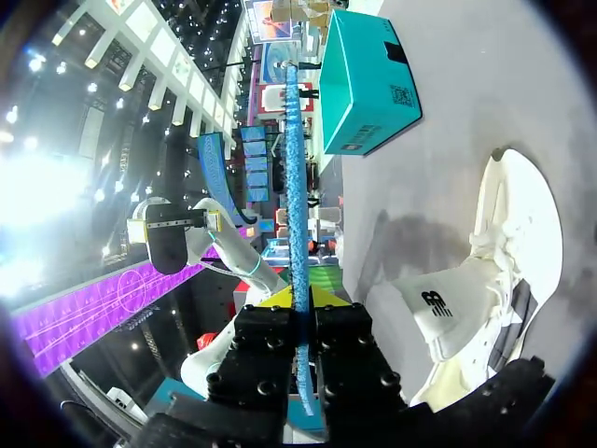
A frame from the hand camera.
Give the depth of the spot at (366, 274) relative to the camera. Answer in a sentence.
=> In this image, the depth of the spot at (366, 274) is roughly 2.1 feet.
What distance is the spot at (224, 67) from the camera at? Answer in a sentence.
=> The picture puts the spot at (224, 67) at a depth of 21.5 feet.
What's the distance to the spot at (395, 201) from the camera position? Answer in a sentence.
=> Looking through the camera, the spot at (395, 201) is about 1.4 feet away.
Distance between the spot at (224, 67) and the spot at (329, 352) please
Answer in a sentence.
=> The distance from the spot at (224, 67) to the spot at (329, 352) is 32.6 feet.
